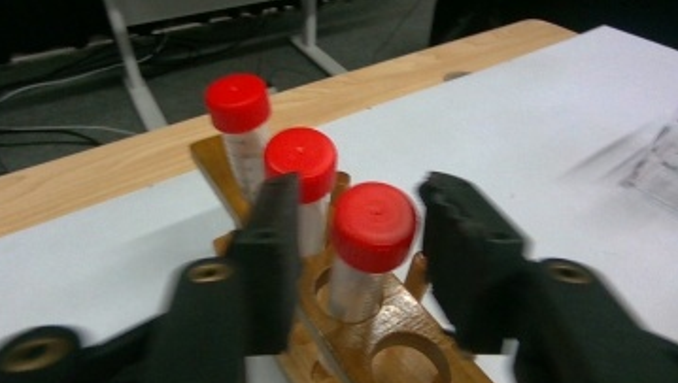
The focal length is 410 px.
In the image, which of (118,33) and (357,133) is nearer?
(357,133)

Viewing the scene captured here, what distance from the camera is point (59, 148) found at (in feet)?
4.223

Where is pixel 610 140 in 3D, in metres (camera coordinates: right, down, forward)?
(0.235, -0.044, 0.362)

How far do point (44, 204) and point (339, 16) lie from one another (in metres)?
2.109

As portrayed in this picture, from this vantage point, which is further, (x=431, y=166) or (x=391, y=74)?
(x=391, y=74)

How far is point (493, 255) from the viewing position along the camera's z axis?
0.072 m

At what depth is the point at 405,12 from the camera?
224.1 centimetres

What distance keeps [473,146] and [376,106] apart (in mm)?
95

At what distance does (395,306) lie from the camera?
0.430 feet

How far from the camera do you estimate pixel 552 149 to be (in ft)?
1.143

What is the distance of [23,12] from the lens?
158.0 centimetres

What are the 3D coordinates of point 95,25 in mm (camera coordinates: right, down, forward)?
(-1073, -733, 1759)

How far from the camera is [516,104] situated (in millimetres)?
398

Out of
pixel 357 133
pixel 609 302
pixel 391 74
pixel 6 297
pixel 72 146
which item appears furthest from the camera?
pixel 72 146

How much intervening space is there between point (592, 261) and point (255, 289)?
260 millimetres

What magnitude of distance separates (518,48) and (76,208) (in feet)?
1.745

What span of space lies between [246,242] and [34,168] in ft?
1.138

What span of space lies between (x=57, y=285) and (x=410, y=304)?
0.208 meters

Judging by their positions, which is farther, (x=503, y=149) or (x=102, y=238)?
(x=503, y=149)

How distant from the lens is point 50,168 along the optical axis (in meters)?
0.327

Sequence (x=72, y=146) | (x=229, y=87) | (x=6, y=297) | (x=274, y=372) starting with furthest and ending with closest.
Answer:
(x=72, y=146), (x=6, y=297), (x=274, y=372), (x=229, y=87)

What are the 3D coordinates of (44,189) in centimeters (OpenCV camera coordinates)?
(-22.9, -0.2, 30.9)

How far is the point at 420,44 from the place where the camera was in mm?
1927
